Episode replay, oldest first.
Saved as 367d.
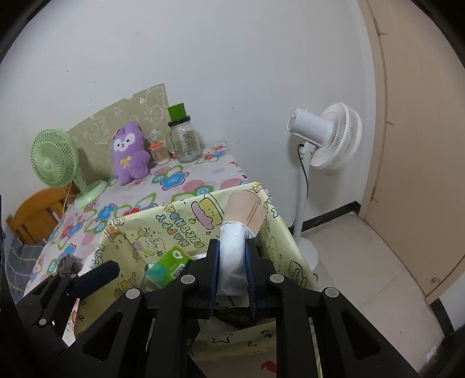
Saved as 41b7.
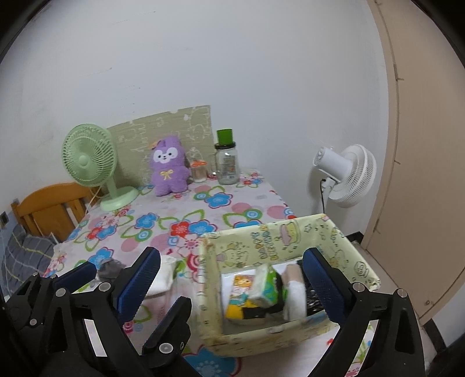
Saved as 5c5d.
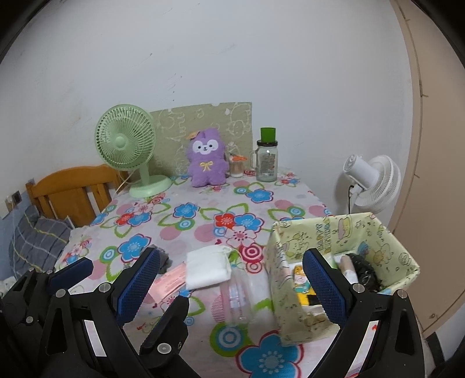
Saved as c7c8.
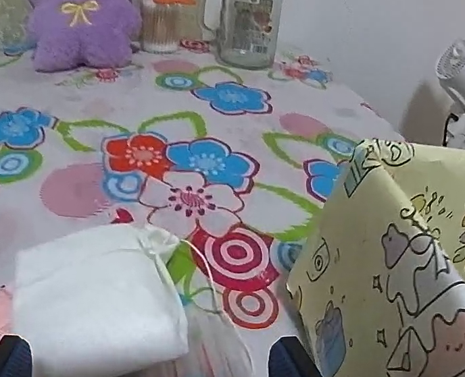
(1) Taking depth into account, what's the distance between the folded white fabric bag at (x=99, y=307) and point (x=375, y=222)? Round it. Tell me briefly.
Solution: Around 4 in, point to point.
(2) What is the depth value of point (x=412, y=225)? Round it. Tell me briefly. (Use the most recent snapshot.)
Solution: I'd say 5 in.
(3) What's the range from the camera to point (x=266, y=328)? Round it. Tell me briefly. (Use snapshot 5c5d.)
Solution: Approximately 8 in.
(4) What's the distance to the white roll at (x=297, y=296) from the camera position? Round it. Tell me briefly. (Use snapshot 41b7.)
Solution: Roughly 8 in.
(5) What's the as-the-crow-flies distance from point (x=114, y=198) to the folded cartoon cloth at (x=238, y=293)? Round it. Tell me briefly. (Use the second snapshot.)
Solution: They're about 23 in apart.
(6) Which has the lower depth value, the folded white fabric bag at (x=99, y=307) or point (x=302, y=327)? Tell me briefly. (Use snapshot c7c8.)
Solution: Should be the folded white fabric bag at (x=99, y=307).
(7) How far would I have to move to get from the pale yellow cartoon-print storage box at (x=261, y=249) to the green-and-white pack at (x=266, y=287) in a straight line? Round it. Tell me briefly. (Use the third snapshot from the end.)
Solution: Close to 3 in.
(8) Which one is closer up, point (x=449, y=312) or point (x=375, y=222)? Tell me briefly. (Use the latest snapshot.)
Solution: Point (x=449, y=312) is nearer the lens.
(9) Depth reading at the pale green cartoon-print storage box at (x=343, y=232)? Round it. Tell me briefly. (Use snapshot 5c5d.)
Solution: About 10 in.
